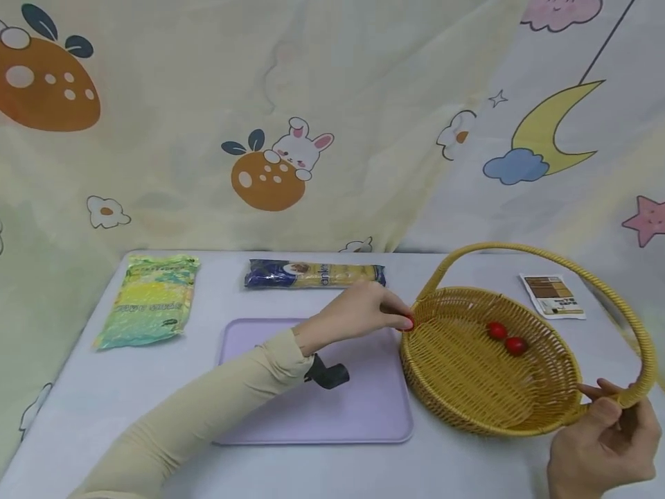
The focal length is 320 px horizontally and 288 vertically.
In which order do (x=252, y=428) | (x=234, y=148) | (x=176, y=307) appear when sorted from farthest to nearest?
(x=176, y=307) → (x=234, y=148) → (x=252, y=428)

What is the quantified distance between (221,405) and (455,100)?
1.828 ft

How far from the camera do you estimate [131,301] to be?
0.56 meters

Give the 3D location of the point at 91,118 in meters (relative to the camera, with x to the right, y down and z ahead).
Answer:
(-0.346, -0.210, 0.438)

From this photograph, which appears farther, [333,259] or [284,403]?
[333,259]

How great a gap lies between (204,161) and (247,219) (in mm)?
150

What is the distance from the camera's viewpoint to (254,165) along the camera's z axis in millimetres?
532

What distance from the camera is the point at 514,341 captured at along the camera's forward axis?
58.0cm

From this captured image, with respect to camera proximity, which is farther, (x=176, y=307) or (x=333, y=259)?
(x=333, y=259)

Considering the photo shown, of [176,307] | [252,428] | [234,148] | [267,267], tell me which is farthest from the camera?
[267,267]

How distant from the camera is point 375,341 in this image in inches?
22.96

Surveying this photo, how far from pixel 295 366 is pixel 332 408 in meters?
0.17

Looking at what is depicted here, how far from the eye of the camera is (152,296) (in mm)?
573

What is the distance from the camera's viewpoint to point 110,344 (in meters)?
0.51

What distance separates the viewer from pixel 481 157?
0.59m

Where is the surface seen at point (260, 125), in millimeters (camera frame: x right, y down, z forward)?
(-109, -208, 478)

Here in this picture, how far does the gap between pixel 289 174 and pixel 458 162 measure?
0.30 meters

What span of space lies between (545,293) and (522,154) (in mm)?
316

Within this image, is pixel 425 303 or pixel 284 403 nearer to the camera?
pixel 284 403

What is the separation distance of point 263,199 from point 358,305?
29.5cm

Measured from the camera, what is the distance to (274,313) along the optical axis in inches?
23.66

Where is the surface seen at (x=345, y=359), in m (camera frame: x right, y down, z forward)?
(0.020, 0.203, 0.544)

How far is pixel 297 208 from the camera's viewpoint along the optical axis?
61.2cm
